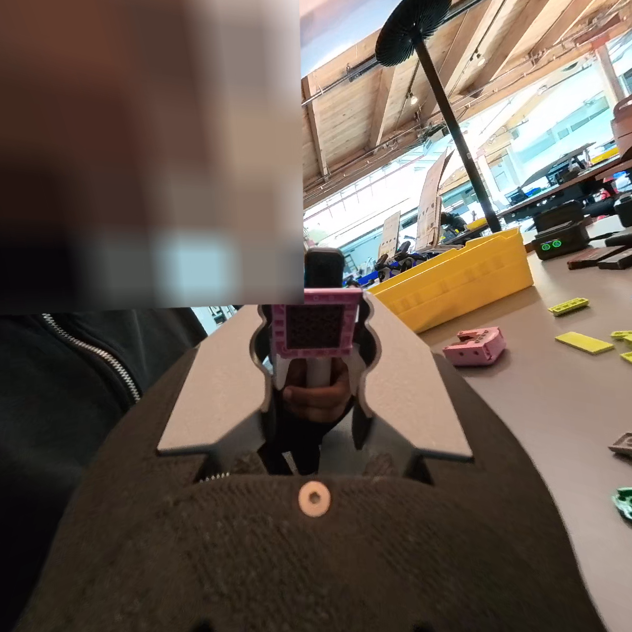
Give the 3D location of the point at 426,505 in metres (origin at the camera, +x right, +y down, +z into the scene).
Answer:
(0.021, 0.035, 0.049)

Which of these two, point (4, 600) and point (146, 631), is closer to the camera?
point (146, 631)

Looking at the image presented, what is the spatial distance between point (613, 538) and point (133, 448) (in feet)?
0.618

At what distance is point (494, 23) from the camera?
3784mm

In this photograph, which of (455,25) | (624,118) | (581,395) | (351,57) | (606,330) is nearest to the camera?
(581,395)

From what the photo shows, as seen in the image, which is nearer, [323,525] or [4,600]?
[323,525]

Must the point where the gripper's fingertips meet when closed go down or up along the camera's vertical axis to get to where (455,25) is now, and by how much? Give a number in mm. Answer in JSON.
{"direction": "up", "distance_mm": 4014}

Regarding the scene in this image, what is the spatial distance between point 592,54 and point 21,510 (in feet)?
26.504

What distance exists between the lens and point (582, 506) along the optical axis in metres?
0.129

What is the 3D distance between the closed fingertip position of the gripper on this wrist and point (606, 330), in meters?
0.288

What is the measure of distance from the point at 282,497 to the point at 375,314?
7.7cm

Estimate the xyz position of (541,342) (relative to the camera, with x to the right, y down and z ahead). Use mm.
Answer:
(237, 28, 279)

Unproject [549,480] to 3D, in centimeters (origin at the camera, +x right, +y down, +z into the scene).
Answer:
(13.0, 9.2, 14.7)

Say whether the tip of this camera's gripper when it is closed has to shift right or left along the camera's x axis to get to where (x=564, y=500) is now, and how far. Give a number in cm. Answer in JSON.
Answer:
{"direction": "right", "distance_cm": 12.6}

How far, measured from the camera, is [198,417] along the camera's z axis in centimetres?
6.9

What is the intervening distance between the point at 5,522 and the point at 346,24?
298.3cm

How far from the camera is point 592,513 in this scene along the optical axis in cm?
12.4

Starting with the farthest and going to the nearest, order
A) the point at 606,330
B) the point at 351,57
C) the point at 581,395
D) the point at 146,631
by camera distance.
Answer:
the point at 351,57, the point at 606,330, the point at 581,395, the point at 146,631

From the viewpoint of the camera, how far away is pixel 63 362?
184 millimetres

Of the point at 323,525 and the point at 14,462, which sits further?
the point at 14,462

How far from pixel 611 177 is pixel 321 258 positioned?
3591 mm

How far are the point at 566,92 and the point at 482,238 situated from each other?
23.640ft

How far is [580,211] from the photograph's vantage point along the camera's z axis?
521mm

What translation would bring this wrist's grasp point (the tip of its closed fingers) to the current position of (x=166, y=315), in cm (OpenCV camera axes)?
(-17.5, 1.3, 15.7)

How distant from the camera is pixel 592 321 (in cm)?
27.1

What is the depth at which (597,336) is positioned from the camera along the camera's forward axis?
0.809 ft

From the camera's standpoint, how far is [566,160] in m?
2.256
